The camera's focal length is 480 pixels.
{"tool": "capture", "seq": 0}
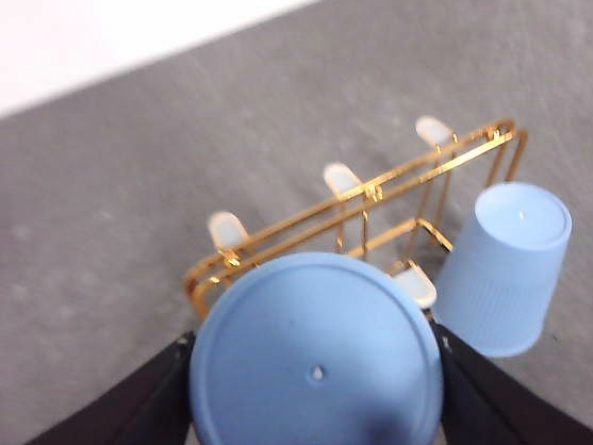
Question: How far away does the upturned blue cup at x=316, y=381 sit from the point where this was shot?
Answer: 10.7 cm

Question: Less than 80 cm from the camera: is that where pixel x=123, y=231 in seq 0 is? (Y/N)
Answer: Y

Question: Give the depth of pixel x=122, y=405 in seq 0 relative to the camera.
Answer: 8.8 cm

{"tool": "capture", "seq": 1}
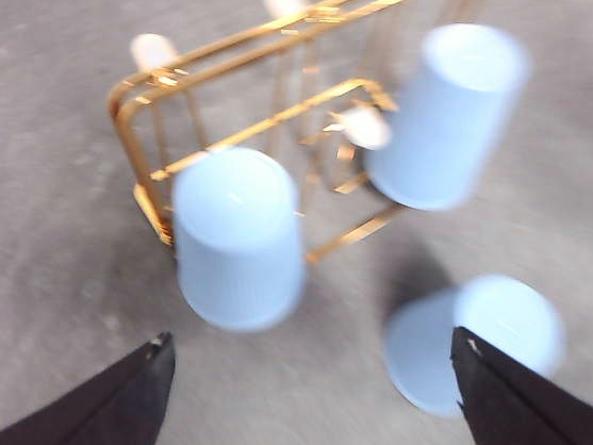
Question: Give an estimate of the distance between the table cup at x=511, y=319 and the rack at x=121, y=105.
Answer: 21.7 cm

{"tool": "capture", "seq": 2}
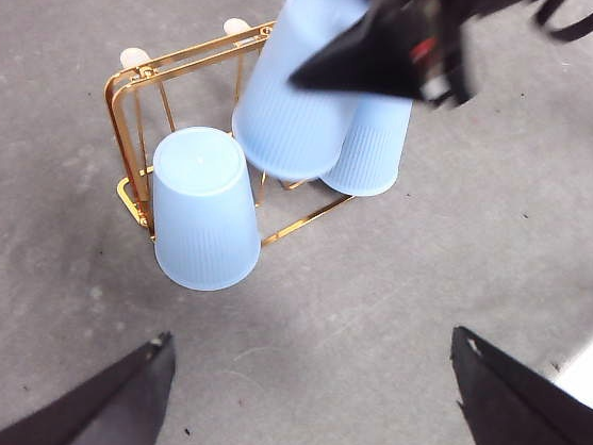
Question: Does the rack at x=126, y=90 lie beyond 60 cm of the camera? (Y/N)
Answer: N

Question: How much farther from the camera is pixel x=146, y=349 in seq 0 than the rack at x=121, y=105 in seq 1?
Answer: 18.4 cm

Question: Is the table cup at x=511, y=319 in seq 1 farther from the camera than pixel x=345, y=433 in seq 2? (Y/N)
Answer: N

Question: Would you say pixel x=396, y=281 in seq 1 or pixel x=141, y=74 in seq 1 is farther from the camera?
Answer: pixel x=396, y=281 in seq 1

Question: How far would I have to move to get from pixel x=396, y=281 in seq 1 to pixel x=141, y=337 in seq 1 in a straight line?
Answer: 19.5 cm

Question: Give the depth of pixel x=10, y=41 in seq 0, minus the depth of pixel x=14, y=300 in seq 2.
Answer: 16.7 cm

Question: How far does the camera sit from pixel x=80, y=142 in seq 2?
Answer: 48.3 cm

